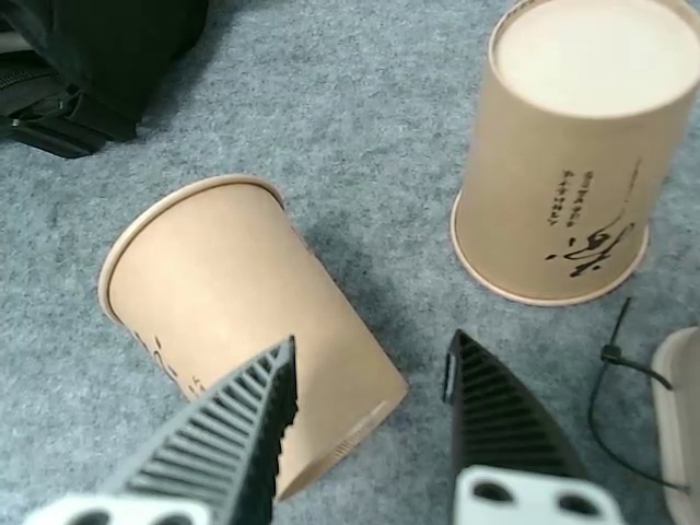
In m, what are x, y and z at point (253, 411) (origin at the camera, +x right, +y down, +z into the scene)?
(-0.018, 0.029, 0.096)

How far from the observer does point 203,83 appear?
0.985 feet

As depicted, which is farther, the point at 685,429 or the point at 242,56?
the point at 242,56

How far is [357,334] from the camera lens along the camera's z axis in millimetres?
155

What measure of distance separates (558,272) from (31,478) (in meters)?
0.224

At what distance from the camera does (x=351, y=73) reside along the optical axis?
10.94 inches

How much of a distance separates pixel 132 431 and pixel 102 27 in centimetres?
19.1

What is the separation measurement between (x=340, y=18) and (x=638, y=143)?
22.7 cm

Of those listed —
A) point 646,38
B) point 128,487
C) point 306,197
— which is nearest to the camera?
point 128,487

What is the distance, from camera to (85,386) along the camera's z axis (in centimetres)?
21.9

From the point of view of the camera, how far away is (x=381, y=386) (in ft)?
0.482

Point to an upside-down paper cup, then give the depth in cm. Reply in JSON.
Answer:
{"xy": [574, 153], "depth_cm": 13.1}

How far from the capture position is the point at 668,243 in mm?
196

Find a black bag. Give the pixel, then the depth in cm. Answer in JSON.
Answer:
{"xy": [100, 56], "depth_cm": 24.4}

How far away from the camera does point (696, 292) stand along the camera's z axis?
18.5 cm

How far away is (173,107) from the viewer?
296 millimetres

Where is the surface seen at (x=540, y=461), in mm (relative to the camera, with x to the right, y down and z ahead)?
(32, 32, 81)

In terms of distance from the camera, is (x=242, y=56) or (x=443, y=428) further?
(x=242, y=56)

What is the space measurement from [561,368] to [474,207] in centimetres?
6.7

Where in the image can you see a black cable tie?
(623,362)
